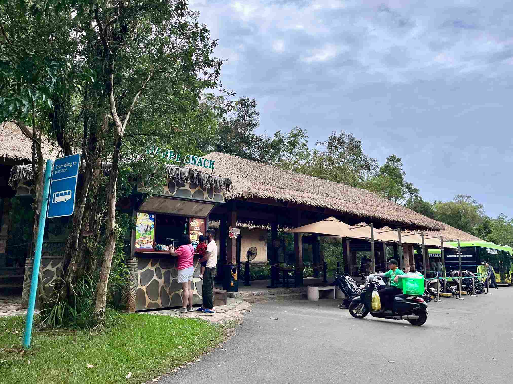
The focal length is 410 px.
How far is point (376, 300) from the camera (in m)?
7.973
